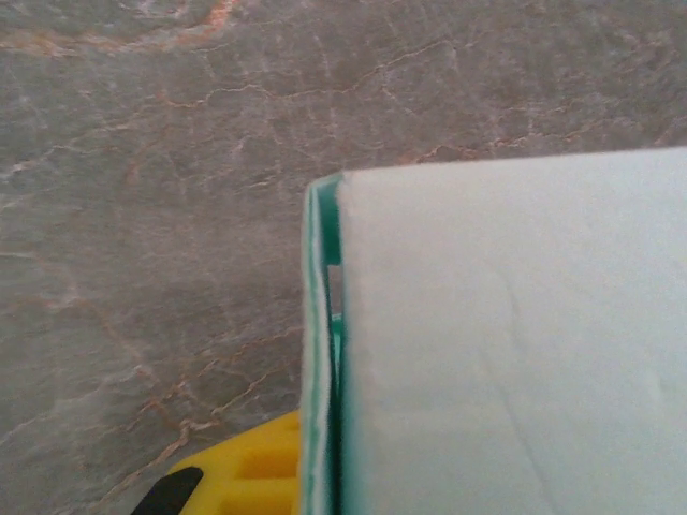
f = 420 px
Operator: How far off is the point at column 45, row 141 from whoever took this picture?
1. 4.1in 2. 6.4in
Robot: 2
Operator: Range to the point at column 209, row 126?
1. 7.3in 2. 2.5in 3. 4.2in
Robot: 1
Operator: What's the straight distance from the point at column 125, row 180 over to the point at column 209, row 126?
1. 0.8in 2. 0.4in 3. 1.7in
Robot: 3
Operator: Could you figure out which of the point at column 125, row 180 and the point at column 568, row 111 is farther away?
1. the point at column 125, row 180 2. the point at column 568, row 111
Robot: 2
